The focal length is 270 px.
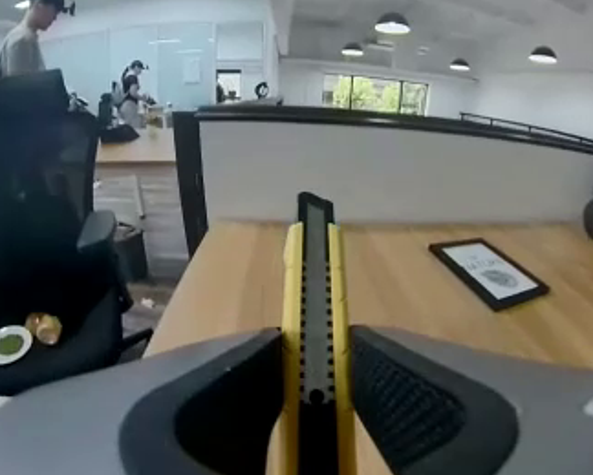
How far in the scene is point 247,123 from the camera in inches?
22.08

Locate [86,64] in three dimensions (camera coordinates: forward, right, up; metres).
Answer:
(4.255, -4.376, 3.350)

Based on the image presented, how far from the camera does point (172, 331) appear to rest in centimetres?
36.1

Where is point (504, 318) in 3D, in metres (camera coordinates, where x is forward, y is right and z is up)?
(0.370, 0.326, -0.140)

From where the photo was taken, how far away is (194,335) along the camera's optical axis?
0.359 metres

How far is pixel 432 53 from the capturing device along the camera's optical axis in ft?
18.724

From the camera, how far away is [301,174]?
618 millimetres

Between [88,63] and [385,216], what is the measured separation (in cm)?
667.6

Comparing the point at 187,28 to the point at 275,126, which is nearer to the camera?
the point at 275,126

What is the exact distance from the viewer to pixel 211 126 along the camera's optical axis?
1.850 ft

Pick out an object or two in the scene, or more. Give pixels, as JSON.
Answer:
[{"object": "utility knife", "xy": [312, 337]}]

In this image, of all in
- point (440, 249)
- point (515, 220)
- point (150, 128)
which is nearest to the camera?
point (440, 249)

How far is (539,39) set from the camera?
13.233 ft

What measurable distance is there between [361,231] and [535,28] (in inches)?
315.23

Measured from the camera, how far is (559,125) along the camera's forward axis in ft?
14.171

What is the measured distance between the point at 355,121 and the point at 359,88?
22.376 ft

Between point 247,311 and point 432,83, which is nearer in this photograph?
point 247,311

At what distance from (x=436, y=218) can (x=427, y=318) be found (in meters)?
0.379
